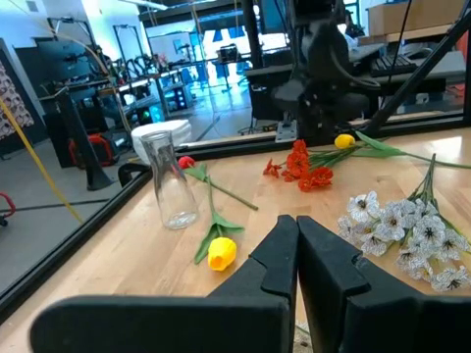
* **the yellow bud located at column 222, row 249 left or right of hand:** left
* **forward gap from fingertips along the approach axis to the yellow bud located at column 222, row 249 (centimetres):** 21.9
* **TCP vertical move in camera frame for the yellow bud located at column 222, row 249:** down
